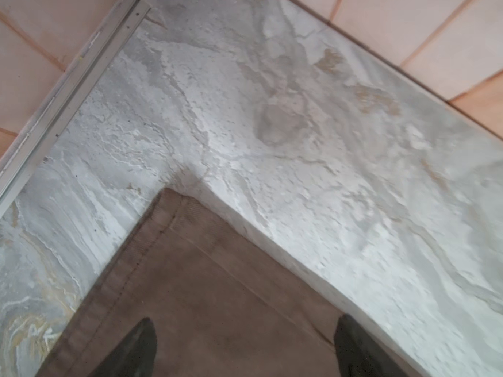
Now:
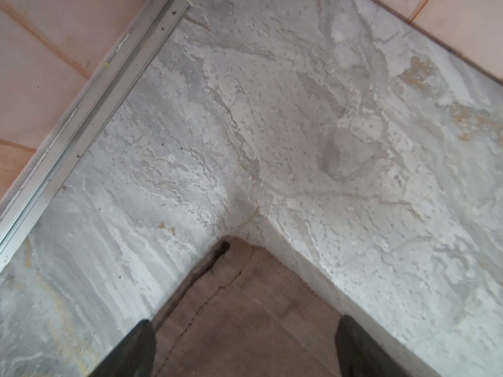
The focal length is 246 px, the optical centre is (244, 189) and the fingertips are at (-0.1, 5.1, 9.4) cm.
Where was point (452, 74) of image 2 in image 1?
[355, 62]
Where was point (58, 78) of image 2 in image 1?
[36, 69]
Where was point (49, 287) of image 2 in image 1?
[34, 242]
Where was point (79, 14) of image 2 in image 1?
[55, 15]
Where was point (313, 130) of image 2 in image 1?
[250, 107]
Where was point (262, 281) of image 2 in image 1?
[193, 224]
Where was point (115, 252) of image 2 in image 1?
[91, 210]
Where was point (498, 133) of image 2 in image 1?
[388, 106]
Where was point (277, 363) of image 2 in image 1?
[209, 289]
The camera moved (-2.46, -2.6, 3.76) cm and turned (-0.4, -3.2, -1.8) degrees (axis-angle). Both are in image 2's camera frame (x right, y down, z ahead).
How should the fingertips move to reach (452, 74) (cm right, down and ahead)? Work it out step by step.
Same point in image 1: (355, 62)
Lens distortion: small
With the camera's turn undone = (355, 62) rotated by (0.4, 3.2, 1.8) degrees = (377, 60)
Disparity in x = 377 - 452 = -75 px
Pixels from centre = 377 - 244 = 133 px
Depth = (focal length * move right - pixels from centre * move ahead) / disparity = (246 * (-2.46) - 133 * 3.76) / (-75) = (-605.16 - 500.08) / (-75) = -1105.24 / (-75) = 14.7 cm
Right of the camera ~ 12.5 cm
Down from the camera ~ -6.4 cm
From the fingertips = (right, down, depth) - fingertips = (12.5, -6.4, 14.7) - (-0.1, 5.1, 9.4) = (12.6, -11.5, 5.3) cm
Between the fingers? no
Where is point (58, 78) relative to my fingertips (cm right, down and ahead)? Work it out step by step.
Same point in image 1: (36, 69)
Lens distortion: small, but non-square pixels can throw off triangulation
Depth ~ 18.4 cm
Right of the camera ~ -13.9 cm
Down from the camera ~ -7.8 cm
From the fingertips = (right, down, depth) - fingertips = (-13.9, -7.8, 18.4) - (-0.1, 5.1, 9.4) = (-13.8, -12.9, 9.0) cm
Between the fingers? no
